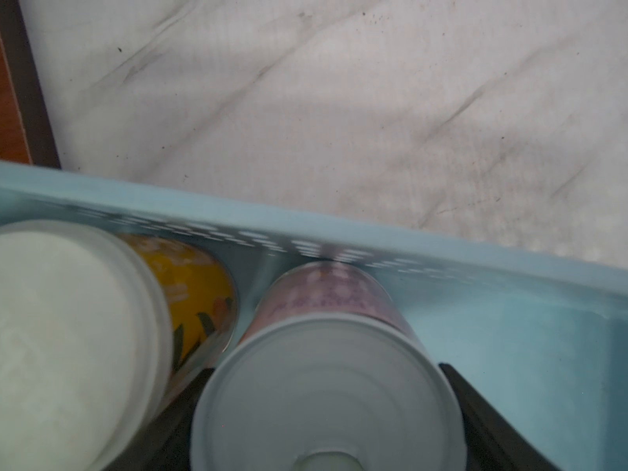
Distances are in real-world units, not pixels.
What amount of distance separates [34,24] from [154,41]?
6.8 centimetres

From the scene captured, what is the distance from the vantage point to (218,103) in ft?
0.494

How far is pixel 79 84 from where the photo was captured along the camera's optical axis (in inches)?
6.00

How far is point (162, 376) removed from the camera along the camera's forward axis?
7.5cm

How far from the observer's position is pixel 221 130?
0.491ft

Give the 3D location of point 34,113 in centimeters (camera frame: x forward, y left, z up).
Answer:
(14.4, 14.7, 6.0)

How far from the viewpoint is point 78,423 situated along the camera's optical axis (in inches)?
2.69

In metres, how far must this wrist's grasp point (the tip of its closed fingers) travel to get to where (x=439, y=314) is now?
0.077

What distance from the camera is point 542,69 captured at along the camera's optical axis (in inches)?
5.91

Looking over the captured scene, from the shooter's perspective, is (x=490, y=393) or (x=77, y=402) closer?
(x=77, y=402)

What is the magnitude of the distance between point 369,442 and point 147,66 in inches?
7.69

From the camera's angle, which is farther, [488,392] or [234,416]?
[488,392]

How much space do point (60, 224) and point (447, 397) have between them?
4.37 inches

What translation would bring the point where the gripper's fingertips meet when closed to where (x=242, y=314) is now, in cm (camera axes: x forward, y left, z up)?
(4.5, 4.2, 1.0)

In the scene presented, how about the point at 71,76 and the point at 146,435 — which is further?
the point at 71,76

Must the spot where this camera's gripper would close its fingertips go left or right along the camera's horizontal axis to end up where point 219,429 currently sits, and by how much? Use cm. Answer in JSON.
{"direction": "left", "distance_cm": 2.9}

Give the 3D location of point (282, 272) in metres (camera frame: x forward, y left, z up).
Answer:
(0.141, 0.017, -0.018)

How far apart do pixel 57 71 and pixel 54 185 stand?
141 mm

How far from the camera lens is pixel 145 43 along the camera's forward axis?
0.503ft

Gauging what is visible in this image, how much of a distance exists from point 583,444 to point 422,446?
143 millimetres

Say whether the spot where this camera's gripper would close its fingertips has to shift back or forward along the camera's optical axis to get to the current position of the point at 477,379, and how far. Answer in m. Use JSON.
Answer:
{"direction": "forward", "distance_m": 0.042}

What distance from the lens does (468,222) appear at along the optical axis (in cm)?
14.5

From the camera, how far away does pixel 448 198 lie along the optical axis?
0.478 ft

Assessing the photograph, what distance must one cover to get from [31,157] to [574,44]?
30.6cm

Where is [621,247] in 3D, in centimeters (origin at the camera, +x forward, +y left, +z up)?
(14.3, -17.6, -0.6)
